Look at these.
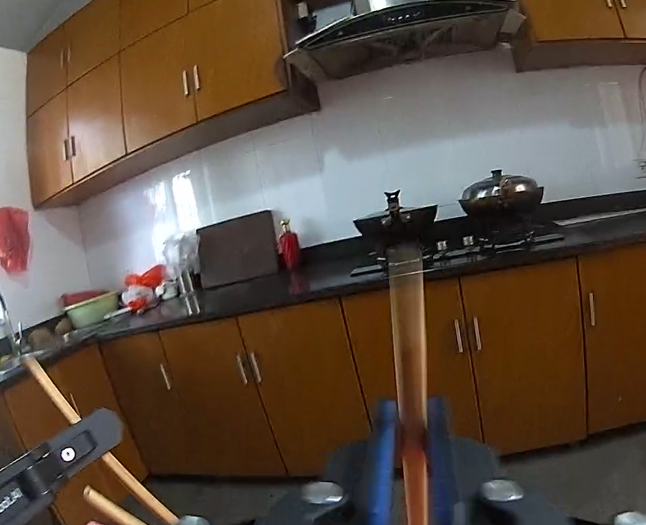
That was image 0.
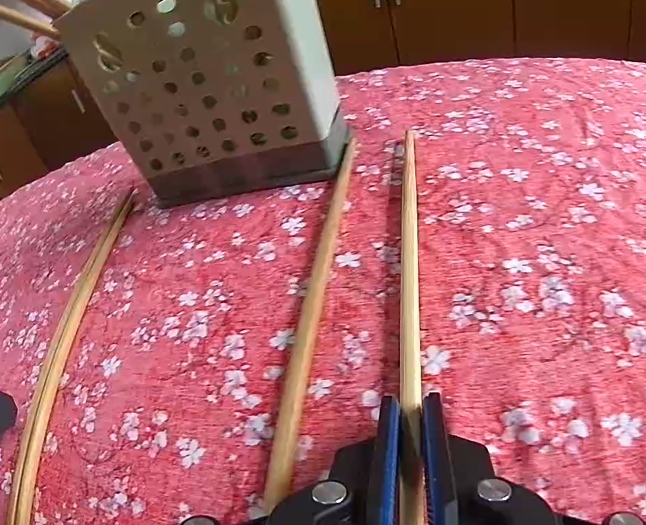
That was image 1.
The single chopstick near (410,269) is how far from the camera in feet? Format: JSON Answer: {"answer_ft": 0.5}
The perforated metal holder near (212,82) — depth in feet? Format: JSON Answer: {"answer_ft": 0.6}
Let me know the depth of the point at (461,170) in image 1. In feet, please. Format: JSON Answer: {"answer_ft": 0.7}
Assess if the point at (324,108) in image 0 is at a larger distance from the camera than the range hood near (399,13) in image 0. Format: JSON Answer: {"answer": true}
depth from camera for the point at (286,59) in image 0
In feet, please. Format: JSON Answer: {"answer_ft": 4.8}
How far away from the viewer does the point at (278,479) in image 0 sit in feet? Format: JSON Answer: {"answer_ft": 5.1}
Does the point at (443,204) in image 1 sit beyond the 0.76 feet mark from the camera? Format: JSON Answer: {"answer": false}
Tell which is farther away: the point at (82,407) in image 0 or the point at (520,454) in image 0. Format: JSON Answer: {"answer": "point at (82,407) in image 0"}
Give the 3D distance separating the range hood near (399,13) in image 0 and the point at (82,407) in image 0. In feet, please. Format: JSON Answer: {"answer_ft": 6.1}
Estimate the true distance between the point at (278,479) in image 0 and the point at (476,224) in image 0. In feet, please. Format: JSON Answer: {"answer_ft": 4.1}
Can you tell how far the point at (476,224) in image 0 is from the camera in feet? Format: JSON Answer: {"answer_ft": 4.8}
